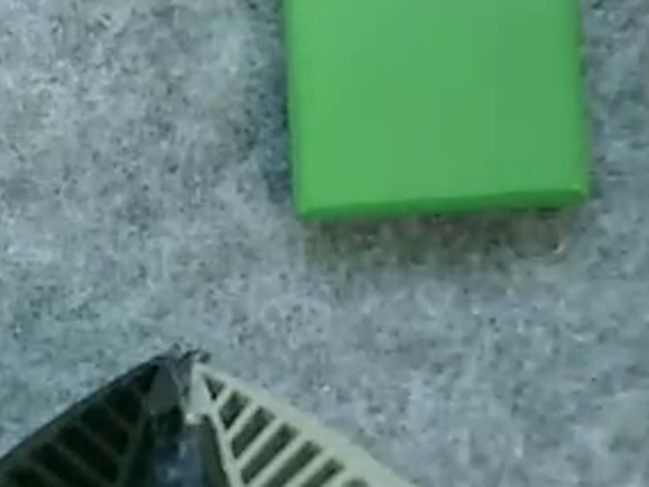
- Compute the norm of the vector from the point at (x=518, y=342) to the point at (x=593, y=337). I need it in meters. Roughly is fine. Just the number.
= 0.01
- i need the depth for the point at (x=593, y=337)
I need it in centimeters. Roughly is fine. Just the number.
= 13
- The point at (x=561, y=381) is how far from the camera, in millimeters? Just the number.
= 130
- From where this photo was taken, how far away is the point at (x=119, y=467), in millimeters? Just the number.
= 106
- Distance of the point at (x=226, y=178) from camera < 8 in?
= yes
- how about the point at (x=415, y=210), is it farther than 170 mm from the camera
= no
